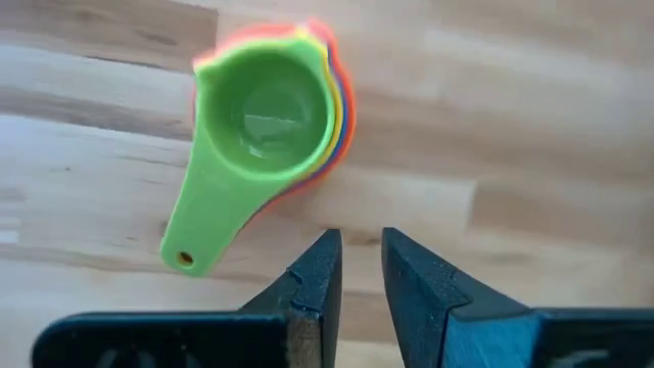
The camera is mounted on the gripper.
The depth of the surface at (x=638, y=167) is 24.9 cm.
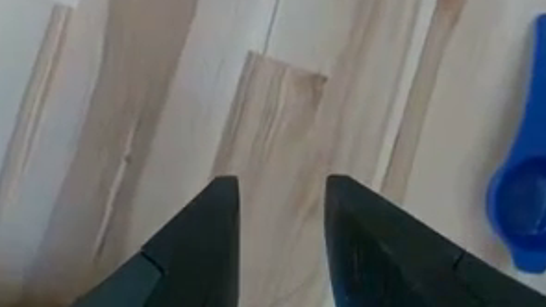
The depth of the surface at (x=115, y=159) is 29.9 cm.
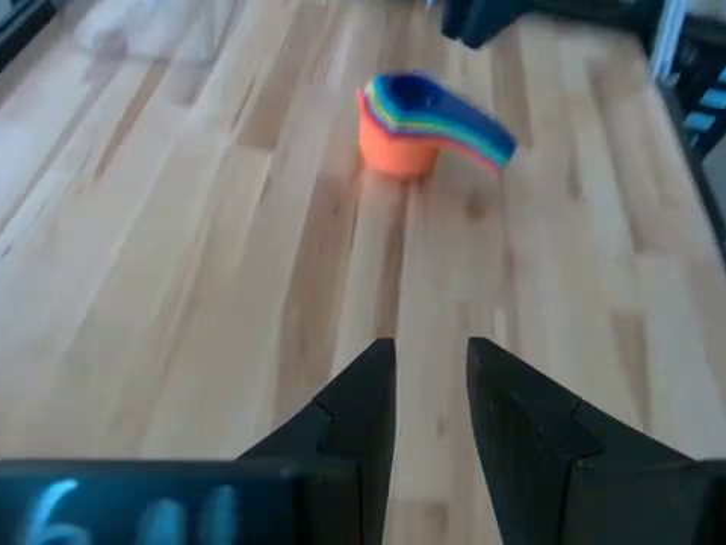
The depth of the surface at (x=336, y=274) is 40.1 cm.
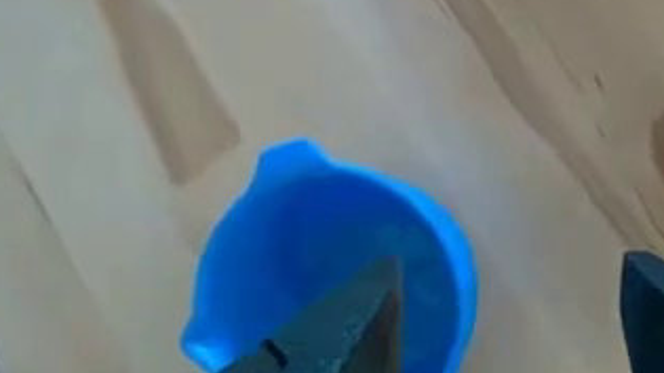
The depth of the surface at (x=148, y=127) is 26.1 cm.
